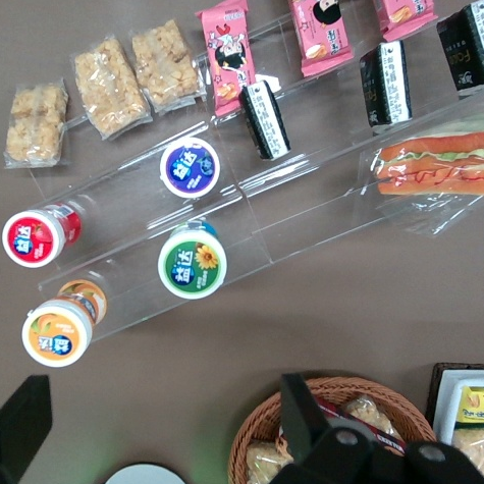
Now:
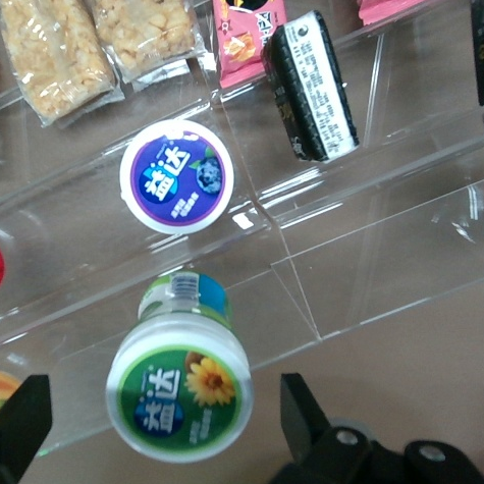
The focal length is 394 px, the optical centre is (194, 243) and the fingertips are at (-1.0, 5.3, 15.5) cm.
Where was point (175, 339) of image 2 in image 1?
[190, 236]
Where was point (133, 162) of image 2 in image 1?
[167, 159]
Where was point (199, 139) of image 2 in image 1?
[201, 147]
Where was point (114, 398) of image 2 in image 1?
[162, 265]
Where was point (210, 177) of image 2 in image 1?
[207, 167]
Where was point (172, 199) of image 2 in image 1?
[187, 178]
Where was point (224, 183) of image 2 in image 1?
[215, 170]
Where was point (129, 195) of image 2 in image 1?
[165, 176]
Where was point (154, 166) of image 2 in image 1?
[178, 161]
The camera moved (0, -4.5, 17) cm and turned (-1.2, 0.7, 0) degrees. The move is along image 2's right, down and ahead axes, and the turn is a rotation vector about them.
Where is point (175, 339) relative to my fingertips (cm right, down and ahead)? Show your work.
In image 1: (190, 236)
Lens distortion: small
Without the rotation = (190, 236) rotated by (1.2, -0.7, 0) degrees = (185, 228)
Disparity in y = 228 - 339 = -111 px
Pixels from centre = 228 - 243 = -15 px
Depth = (focal length * move down - pixels from centre * move ahead) / disparity = (394 * (-4.5) - (-15) * 17) / (-111) = (-1773 - (-255)) / (-111) = -1518 / (-111) = 13.7 cm
Right of the camera = (x - centre x) * depth / focal length = (175 - 194) * 13.7 / 394 = -0.7 cm
Down from the camera = (y - centre y) * depth / focal length = (339 - 243) * 13.7 / 394 = 3.3 cm
From the fingertips = (right, down, depth) - fingertips = (-0.7, 3.3, 13.7) - (-1.0, 5.3, 15.5) = (0.3, -2.0, -1.8) cm
Would the fingertips close on that exact spot? no
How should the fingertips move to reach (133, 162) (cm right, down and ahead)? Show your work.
In image 1: (167, 159)
Lens distortion: small
Without the rotation = (167, 159) rotated by (1.2, -0.7, 0) degrees = (162, 150)
Disparity in x = 162 - 133 = 29 px
Pixels from centre = 162 - 194 = -32 px
Depth = (focal length * move right - pixels from centre * move ahead) / disparity = (394 * 0 - (-32) * 17) / 29 = (0 - (-544)) / 29 = 544 / 29 = 18.8 cm
Right of the camera = (x - centre x) * depth / focal length = (133 - 194) * 18.8 / 394 = -2.9 cm
Down from the camera = (y - centre y) * depth / focal length = (162 - 243) * 18.8 / 394 = -3.9 cm
From the fingertips = (right, down, depth) - fingertips = (-2.9, -3.9, 18.8) - (-1.0, 5.3, 15.5) = (-1.9, -9.2, 3.3) cm
Would the fingertips close on that exact spot? no
